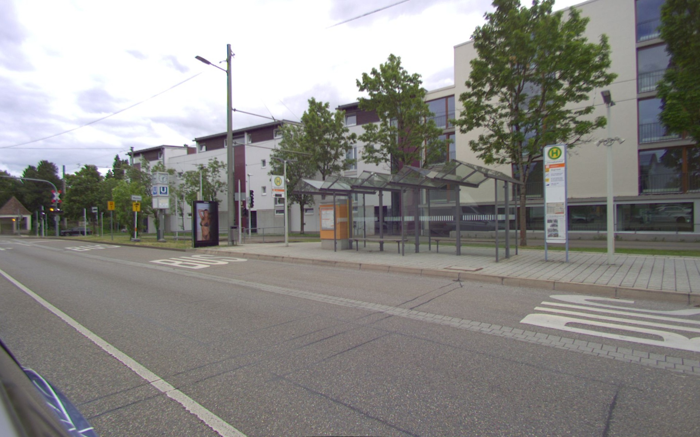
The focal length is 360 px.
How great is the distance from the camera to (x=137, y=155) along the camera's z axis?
1962 inches

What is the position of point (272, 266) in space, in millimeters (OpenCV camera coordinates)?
(-2337, 1551, 11801)

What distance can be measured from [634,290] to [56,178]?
259ft

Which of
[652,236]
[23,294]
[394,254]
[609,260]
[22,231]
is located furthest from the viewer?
[22,231]

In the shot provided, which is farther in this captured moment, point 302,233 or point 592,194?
point 302,233

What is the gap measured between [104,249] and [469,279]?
22.2 m

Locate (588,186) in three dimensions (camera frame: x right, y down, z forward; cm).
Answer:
(1418, -175, 2110)

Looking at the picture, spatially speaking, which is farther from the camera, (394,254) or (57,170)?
(57,170)

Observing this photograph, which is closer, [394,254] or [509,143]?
[394,254]

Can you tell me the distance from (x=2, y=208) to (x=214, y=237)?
211 feet

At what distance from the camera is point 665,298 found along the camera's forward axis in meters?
6.14

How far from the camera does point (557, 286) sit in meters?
7.19

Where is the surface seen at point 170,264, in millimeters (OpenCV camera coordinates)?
(-6470, 1696, 13518)

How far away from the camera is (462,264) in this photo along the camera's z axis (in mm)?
9857

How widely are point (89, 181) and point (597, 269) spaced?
63171 mm

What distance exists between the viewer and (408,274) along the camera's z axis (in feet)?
30.9

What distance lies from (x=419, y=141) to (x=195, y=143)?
106ft

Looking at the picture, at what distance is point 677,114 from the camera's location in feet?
43.3

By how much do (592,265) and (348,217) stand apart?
27.6 ft

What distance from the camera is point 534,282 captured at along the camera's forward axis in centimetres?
750

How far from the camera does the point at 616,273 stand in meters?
7.82

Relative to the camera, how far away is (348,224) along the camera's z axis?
582 inches

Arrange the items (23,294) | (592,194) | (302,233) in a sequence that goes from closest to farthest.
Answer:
(23,294), (592,194), (302,233)
